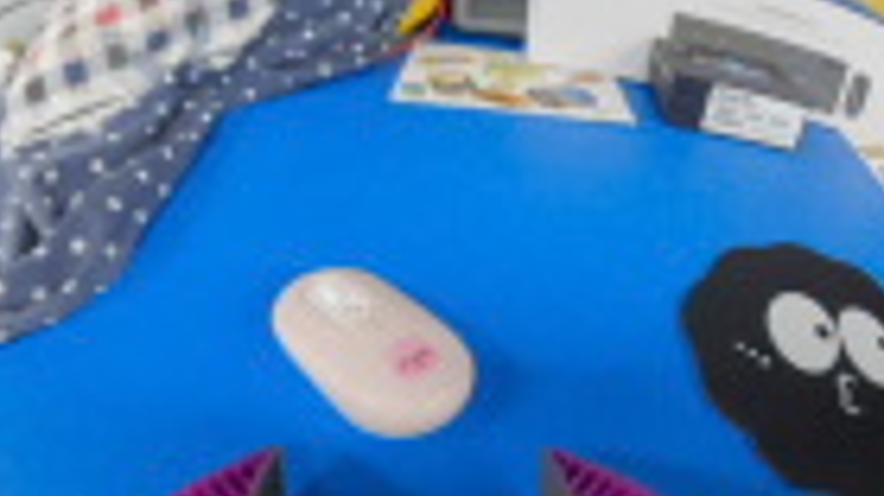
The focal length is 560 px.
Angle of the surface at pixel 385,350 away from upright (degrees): 78
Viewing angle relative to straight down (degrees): 50
